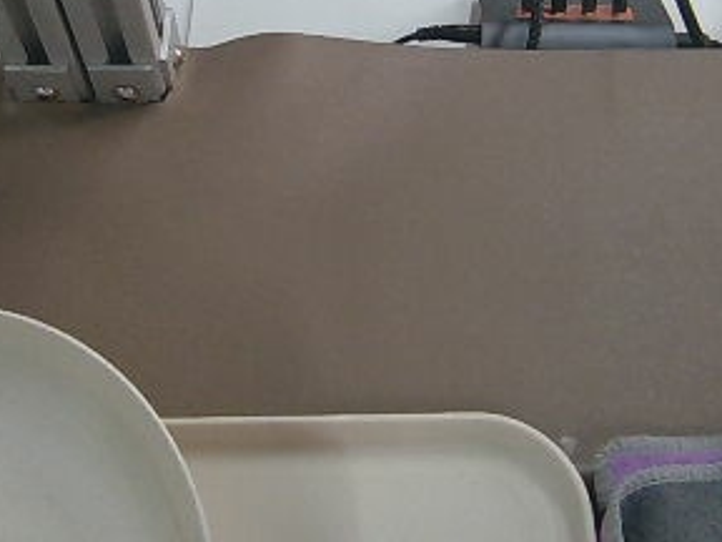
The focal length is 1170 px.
Q1. Which would the camera see as farther away: point (655,18) or point (683,355)?
Options: point (683,355) | point (655,18)
A1. point (655,18)

Q2. please estimate depth for point (181,71)
Options: 46.9cm | 32.2cm
A2. 46.9cm

Q3. does point (277,269) exceed 60cm in distance from the camera
Options: Yes | No
A3. No

Q4. What's the as-the-crow-flies distance from point (683,355) to point (417,71)?
Options: 6.9cm | 32.9cm | 3.1cm | 15.0cm
A4. 15.0cm

Q5. Taking 70cm as the threshold, is point (334,375) beyond it from the camera?
Options: No | Yes
A5. No

Q6. Depth of point (417,71) from the viewer?
Options: 46.9cm | 14.0cm | 85.7cm | 25.7cm
A6. 46.9cm

Q7. At what distance from the camera does point (537,16) appear?
Options: 24.6cm | 230.0cm | 109.2cm | 51.8cm
A7. 51.8cm

